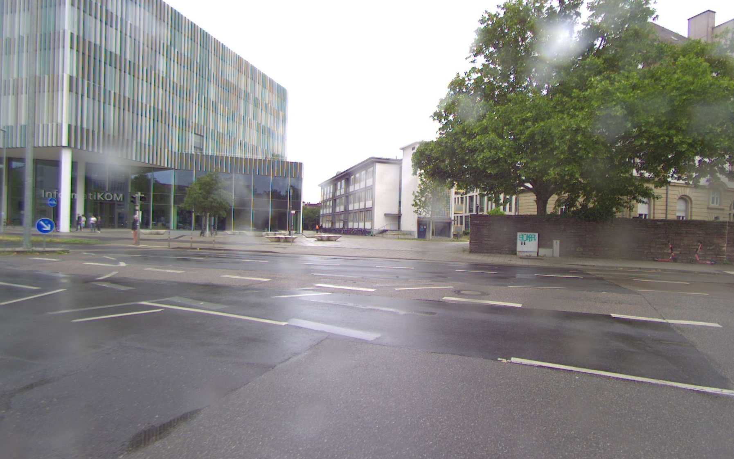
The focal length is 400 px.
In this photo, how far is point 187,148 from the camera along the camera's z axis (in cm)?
5419

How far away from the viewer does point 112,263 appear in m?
11.4

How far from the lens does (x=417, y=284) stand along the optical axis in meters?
9.01

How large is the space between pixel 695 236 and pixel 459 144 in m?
13.5

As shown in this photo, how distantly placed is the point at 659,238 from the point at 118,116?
51618 millimetres

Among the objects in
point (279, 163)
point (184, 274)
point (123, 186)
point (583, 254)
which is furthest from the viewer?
point (123, 186)

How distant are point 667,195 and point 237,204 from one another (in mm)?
49586

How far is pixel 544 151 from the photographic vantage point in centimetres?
1920

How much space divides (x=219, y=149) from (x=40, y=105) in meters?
24.2

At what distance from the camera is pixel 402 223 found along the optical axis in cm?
5874

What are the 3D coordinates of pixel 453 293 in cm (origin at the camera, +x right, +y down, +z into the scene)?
(174, 123, 803)

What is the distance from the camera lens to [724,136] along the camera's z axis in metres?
17.1

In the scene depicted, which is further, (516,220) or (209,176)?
(209,176)

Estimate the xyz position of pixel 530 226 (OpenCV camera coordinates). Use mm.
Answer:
(9832, -190, 24028)

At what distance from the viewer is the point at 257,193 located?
2252 inches

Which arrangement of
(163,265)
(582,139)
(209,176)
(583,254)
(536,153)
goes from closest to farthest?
1. (163,265)
2. (582,139)
3. (536,153)
4. (583,254)
5. (209,176)

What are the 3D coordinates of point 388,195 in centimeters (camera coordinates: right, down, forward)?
(334, -502, 6130)

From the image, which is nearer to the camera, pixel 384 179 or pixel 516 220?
pixel 516 220

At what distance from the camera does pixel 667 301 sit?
7612 millimetres

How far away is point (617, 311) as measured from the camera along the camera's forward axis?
6776 millimetres

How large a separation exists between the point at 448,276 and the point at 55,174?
5659 cm

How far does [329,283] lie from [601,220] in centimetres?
2045

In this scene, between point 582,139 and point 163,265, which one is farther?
point 582,139
